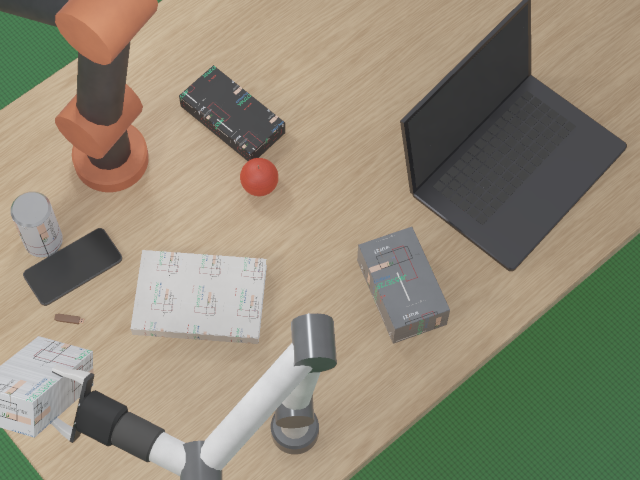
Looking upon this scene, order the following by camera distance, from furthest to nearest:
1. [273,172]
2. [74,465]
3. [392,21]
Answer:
[392,21]
[273,172]
[74,465]

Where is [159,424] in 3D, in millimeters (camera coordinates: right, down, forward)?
(-257, 295, 2185)

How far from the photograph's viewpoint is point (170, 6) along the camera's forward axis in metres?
2.54

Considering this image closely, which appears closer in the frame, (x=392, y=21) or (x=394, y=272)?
(x=394, y=272)

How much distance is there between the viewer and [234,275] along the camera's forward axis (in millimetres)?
2272

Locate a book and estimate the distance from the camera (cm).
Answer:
[199, 297], 225.4 cm

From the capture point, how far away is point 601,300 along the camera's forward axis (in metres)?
3.09

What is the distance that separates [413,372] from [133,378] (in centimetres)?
45.5

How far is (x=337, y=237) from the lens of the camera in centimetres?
233.2

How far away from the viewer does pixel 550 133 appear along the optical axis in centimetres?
240.8

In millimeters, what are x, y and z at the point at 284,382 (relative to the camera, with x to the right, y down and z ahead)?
(-48, 191, 1832)

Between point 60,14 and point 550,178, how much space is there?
92.2 centimetres

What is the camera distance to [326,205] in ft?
7.74

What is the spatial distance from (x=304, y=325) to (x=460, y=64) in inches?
24.76

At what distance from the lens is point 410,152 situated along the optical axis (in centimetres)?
226.3

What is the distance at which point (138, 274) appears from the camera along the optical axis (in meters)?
2.30

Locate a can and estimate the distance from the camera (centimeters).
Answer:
(36, 224), 220.7 centimeters

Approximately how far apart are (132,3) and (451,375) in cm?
79.5
